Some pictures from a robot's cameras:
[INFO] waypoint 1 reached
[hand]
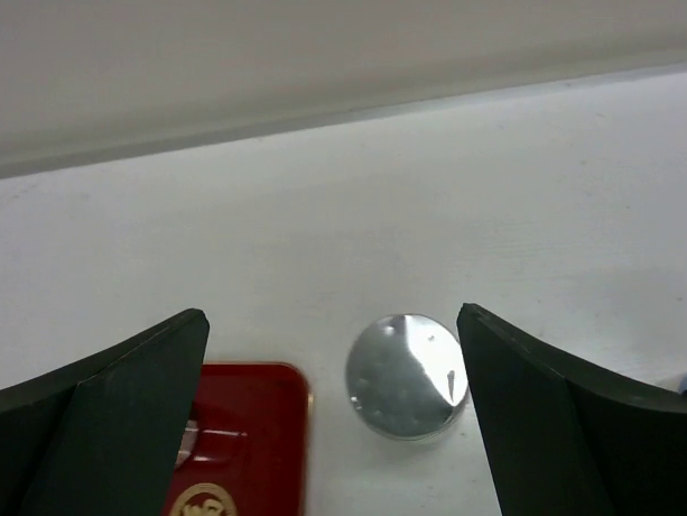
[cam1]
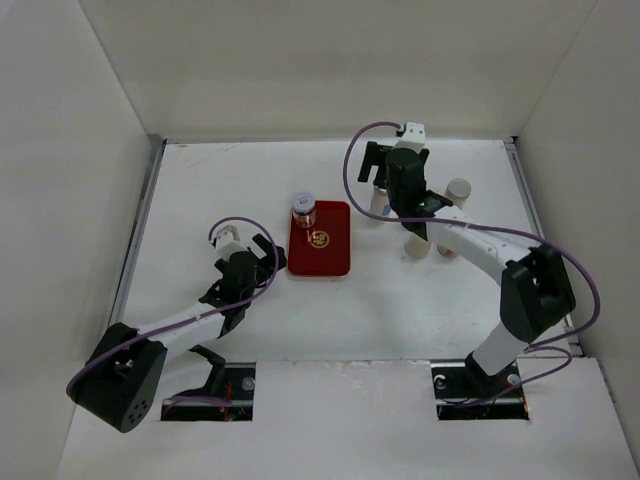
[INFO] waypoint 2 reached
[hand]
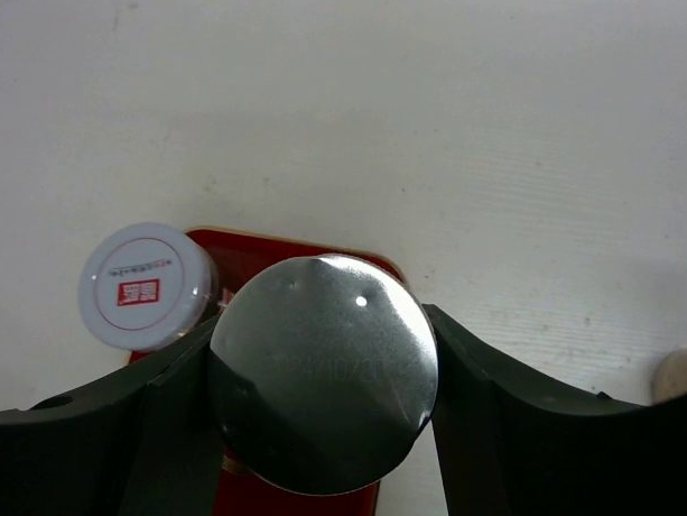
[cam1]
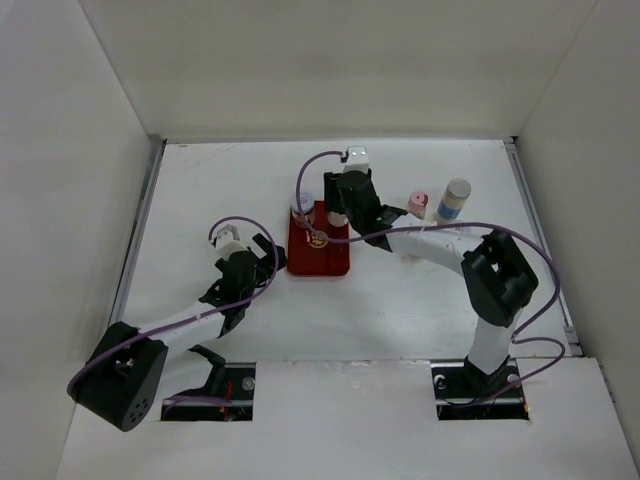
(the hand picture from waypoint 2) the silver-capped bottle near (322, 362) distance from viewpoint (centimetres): 10.5
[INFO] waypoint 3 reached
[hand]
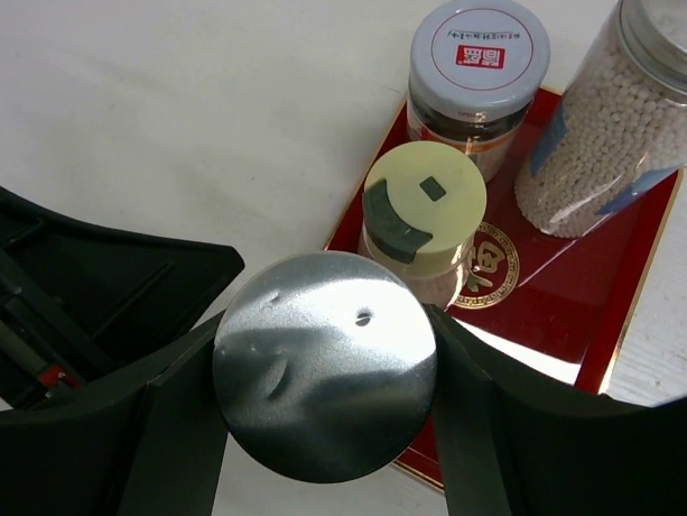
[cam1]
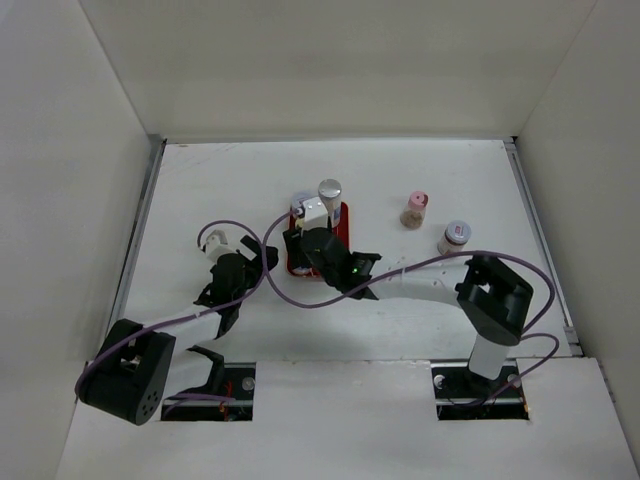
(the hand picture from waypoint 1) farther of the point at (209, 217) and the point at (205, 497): point at (209, 217)
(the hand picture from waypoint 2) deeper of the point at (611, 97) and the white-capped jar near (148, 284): point at (611, 97)
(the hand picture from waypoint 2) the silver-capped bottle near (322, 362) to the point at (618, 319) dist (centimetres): 24.5
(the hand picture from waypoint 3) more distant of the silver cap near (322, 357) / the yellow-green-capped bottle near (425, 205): yellow-green-capped bottle
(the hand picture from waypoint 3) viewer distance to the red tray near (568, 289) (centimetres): 25.7
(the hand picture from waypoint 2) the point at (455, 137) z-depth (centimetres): 32.2
